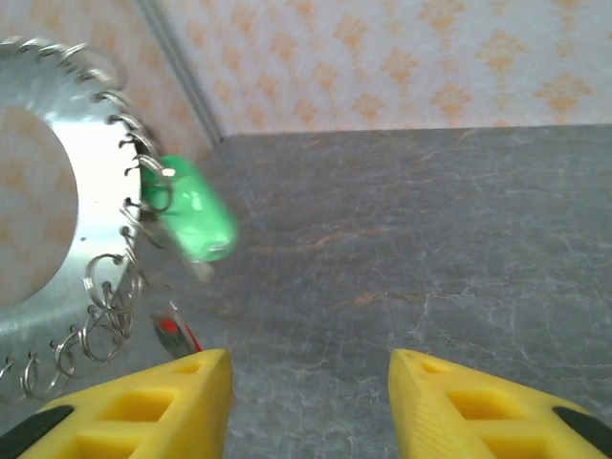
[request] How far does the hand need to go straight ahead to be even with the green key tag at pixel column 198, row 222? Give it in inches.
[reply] 2.8 in
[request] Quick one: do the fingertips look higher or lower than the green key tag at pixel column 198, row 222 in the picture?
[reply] Lower
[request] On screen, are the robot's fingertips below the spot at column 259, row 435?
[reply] No
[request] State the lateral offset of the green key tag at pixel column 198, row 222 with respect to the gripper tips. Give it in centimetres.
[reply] Left: 4.7 cm
